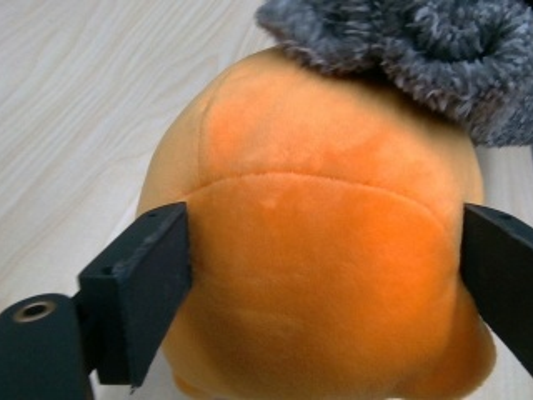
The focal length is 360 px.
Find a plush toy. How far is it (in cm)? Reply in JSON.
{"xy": [315, 159], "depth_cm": 7.9}
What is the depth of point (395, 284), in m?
0.078
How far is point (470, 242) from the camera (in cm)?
8.8
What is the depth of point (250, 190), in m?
0.080
